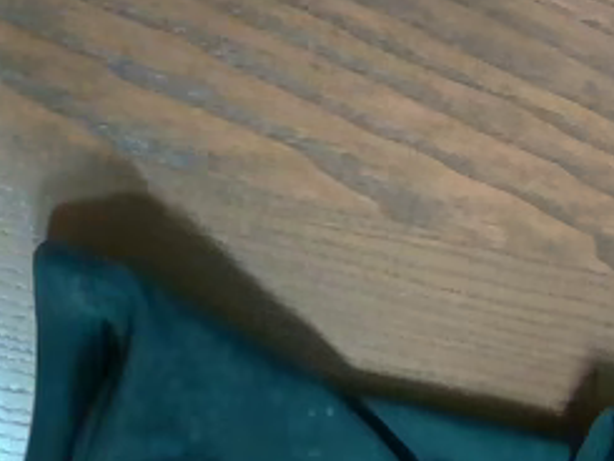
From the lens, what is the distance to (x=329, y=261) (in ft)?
0.858

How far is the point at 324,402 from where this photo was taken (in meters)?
0.241

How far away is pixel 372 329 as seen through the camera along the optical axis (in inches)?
10.54

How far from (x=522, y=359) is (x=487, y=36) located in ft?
0.355

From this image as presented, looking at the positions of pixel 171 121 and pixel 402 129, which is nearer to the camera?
pixel 171 121

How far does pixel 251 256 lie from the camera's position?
0.832ft

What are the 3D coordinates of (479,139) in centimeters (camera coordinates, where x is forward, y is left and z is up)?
(27.3, -5.5, 2.9)

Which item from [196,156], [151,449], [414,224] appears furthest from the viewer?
[414,224]

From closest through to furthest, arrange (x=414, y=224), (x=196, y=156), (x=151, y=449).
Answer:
1. (x=151, y=449)
2. (x=196, y=156)
3. (x=414, y=224)

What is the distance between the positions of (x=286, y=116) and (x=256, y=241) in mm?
39

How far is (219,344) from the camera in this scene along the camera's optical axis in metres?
0.227

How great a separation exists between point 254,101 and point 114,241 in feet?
0.196

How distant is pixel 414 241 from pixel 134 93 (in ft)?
0.330

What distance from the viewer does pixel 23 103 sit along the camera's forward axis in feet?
0.755

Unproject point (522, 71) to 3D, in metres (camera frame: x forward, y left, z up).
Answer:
(0.276, -0.069, 0.051)

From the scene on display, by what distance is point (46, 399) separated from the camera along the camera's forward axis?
217mm

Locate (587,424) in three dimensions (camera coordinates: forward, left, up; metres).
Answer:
(0.296, -0.100, -0.070)

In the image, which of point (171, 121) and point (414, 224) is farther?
point (414, 224)

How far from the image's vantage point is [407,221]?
26.8 centimetres

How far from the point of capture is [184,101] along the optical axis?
24.4 cm

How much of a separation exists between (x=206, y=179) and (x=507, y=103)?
0.102 meters

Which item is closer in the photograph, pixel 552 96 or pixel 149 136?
pixel 149 136

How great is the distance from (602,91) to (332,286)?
112 mm
